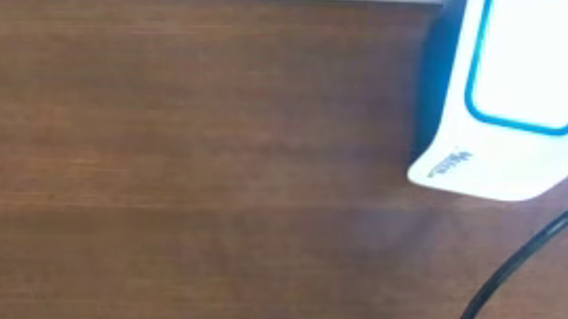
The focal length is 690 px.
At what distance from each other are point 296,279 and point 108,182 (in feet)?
0.433

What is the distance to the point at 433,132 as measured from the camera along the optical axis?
436 mm

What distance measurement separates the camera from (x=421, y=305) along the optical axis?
449mm

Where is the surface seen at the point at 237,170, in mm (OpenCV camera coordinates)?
(-31, 7, 442)

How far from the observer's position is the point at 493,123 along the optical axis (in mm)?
424

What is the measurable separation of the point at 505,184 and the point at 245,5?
206mm

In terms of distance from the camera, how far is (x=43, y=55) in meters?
0.431

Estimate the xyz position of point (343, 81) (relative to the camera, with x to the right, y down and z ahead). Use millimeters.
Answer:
(37, -52, 482)

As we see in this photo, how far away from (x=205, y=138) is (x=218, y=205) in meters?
0.045

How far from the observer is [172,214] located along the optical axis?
1.384 feet

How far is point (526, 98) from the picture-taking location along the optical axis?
43.1 centimetres

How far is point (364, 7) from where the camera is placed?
0.505 metres

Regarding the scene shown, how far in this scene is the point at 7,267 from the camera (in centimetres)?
38.4

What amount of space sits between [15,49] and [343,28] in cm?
22.1

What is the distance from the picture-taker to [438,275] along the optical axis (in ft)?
1.502

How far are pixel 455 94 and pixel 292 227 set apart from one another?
12.3 centimetres

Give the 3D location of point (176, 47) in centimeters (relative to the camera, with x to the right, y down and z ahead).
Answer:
(-7.2, -7.4, 45.7)

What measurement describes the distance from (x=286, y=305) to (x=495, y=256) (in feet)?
0.478
